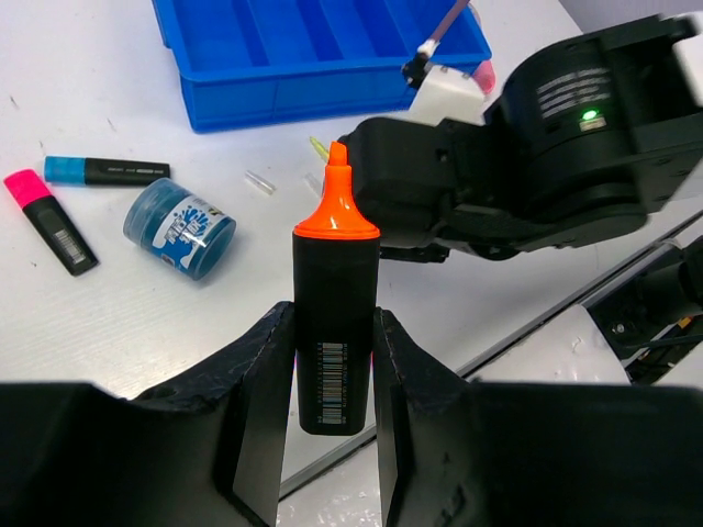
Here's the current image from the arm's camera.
How far is the spot at (98, 270) from where the picture was taken?
0.379 m

Next: the spot at (444, 96) or the spot at (584, 120), which is closer to the camera?
the spot at (584, 120)

which is deeper the spot at (142, 87) or the spot at (346, 194)
the spot at (142, 87)

Please report how much more distance separates the camera from the spot at (483, 79) than from the spot at (355, 223).
0.420 m

Estimate the true distance between the spot at (483, 79) and the spot at (355, 223).
0.507 m

